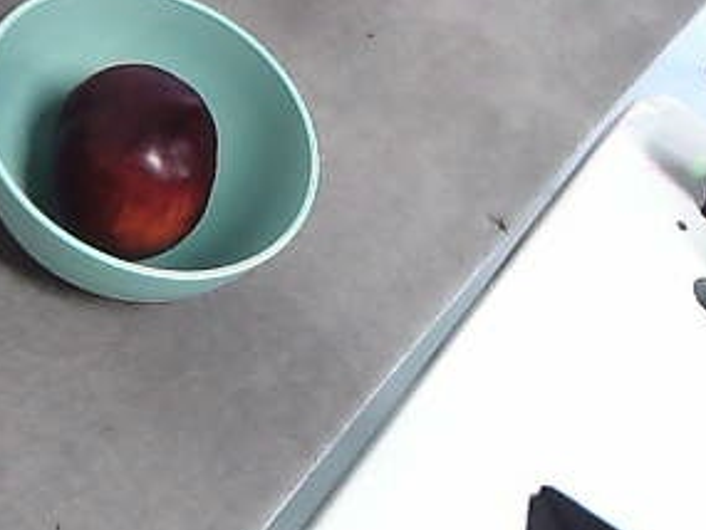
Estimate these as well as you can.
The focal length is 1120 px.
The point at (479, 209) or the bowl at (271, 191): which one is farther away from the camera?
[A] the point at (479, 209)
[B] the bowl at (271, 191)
A
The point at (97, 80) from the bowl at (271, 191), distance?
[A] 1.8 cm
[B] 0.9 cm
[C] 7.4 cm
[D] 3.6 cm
C
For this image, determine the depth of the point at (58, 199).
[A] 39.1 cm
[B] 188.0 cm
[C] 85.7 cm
A
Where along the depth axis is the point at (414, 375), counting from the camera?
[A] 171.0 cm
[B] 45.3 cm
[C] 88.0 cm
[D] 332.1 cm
B
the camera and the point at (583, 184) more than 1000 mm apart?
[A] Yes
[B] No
B
